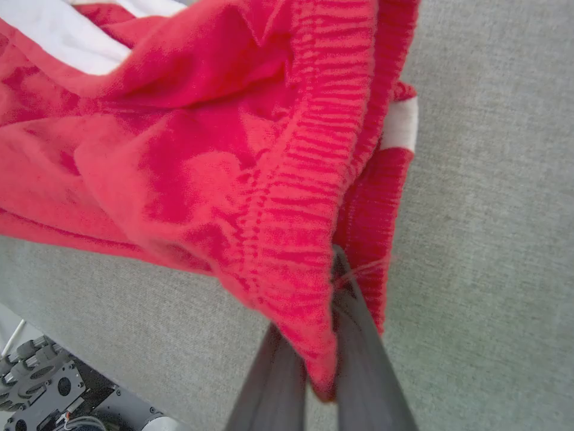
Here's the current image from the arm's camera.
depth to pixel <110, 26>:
15.1 cm
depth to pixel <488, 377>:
9.7 cm
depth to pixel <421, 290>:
10.7 cm
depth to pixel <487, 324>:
9.8 cm
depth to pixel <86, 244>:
15.6 cm
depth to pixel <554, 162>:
9.4 cm
